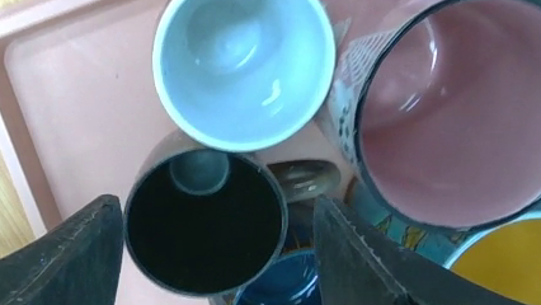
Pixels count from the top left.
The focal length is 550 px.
[request] For an observer opposite the camera and looking at it, does the small pink mug near [456, 117] appear to the right of the white mug near [243, 51]?
[reply] no
[request] Would rotating the camera to the right push the small pink mug near [456, 117] further from the centre of view?
[reply] no
[request] Scanning this photo from top to bottom, which do you reach first, the white mug near [243, 51] or the small pink mug near [456, 117]?
[reply] the white mug
[request] Treating the image as a 2D array with row 0 at the bottom, is the small pink mug near [456, 117] in a lower-numbered row than the white mug near [243, 51]?
[reply] yes
